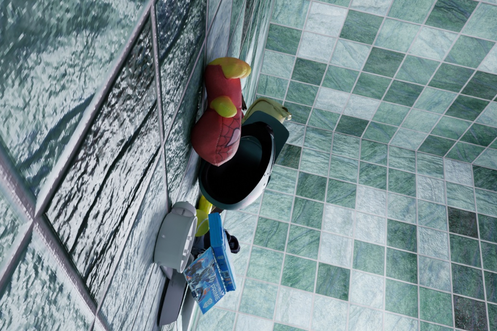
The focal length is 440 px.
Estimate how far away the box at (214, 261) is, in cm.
107.1
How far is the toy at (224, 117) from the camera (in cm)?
87.8
